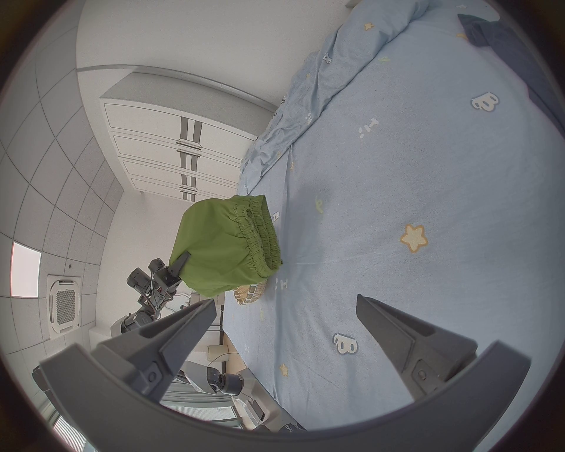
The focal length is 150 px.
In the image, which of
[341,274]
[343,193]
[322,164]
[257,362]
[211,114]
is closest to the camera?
[341,274]

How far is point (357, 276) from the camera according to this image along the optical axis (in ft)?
0.75

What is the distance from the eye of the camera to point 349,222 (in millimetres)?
268

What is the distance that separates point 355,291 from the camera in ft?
0.73

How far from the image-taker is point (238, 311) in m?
0.72

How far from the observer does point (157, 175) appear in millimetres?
1538

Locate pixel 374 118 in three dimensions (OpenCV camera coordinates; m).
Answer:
(0.190, -0.223, 0.242)

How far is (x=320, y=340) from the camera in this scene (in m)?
0.25

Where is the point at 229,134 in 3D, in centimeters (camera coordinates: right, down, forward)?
(-43.5, -76.3, 111.6)

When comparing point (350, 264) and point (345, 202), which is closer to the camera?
point (350, 264)

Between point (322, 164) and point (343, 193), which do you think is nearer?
point (343, 193)

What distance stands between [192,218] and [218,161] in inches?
52.43

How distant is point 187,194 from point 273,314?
2.20m

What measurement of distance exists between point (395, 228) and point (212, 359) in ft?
12.16

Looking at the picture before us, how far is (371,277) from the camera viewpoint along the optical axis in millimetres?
207

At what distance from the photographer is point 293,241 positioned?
0.42 meters

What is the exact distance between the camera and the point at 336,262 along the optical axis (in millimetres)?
274

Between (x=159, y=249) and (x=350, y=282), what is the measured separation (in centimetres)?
341.6

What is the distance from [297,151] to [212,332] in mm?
3802

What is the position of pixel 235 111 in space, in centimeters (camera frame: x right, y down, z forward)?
(-40.7, -100.6, 110.7)

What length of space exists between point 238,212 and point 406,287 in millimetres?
315

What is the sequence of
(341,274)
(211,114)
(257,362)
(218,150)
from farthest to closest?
(218,150) > (211,114) > (257,362) > (341,274)

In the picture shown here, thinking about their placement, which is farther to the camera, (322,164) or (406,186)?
(322,164)
